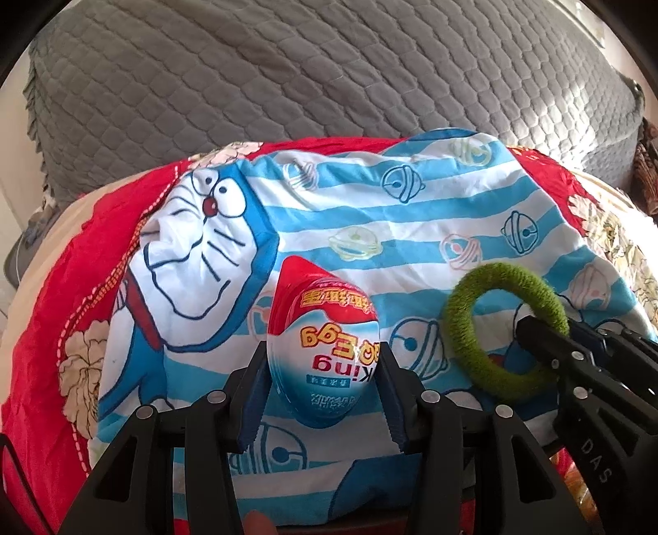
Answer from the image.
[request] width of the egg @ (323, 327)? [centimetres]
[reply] 4.5
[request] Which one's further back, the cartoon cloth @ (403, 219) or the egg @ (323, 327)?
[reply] cartoon cloth
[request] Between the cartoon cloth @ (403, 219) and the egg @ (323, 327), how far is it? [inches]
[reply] 5.3
